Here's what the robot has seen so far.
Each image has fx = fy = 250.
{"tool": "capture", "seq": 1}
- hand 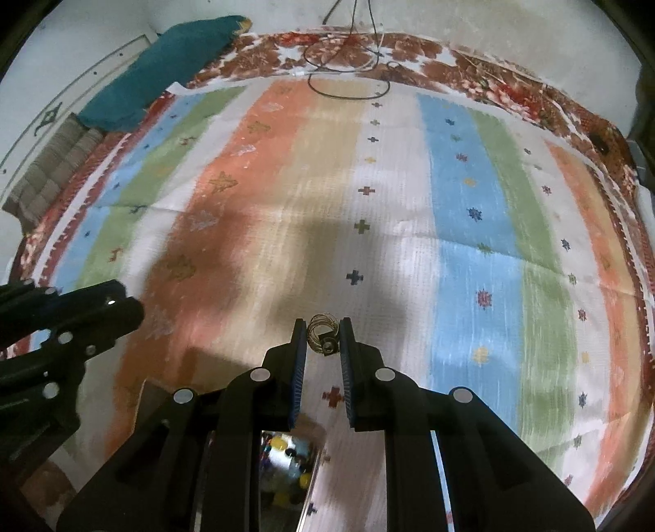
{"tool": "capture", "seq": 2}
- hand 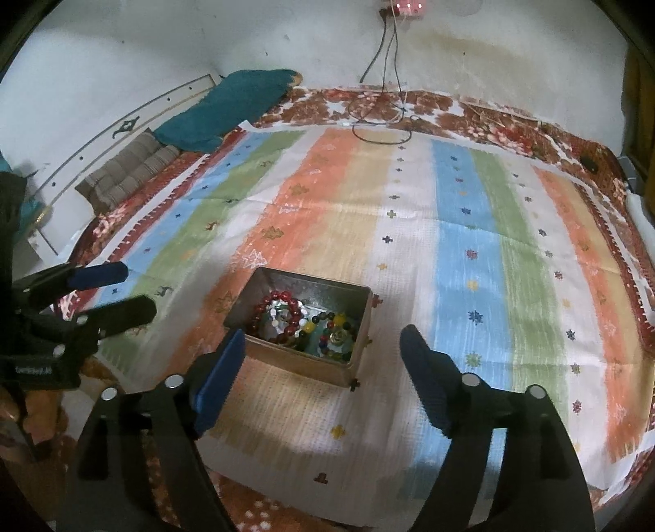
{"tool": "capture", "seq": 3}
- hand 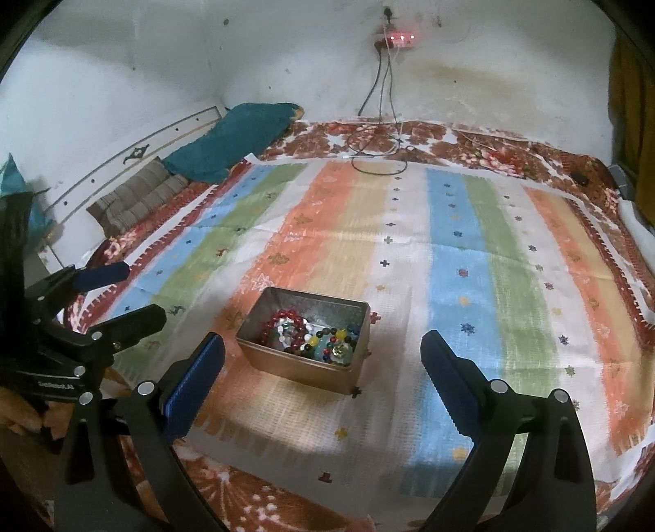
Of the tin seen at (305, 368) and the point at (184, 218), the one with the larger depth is the point at (184, 218).
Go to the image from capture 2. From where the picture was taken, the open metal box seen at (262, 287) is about 31.0 cm away.
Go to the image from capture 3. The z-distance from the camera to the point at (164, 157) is 87.6 cm.
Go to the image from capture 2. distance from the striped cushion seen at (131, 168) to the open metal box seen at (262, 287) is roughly 76.0 cm
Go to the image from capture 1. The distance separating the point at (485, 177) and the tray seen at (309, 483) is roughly 42.6 cm.
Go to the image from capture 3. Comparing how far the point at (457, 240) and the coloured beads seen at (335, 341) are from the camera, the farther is the point at (457, 240).
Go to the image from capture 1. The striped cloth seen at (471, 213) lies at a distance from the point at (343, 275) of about 18.3 cm.
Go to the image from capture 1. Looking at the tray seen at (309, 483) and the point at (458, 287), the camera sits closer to the tray seen at (309, 483).
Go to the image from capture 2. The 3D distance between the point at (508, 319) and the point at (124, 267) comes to 44.3 cm.
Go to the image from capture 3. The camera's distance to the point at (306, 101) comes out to 100.9 cm.
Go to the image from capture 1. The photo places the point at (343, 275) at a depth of 24.4 cm.
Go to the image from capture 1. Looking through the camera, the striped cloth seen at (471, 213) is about 27.3 cm away.
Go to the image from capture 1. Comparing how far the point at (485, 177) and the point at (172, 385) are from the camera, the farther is the point at (485, 177).
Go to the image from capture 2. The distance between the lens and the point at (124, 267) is 16.9 cm.
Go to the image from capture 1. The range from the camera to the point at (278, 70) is 48.9 cm.
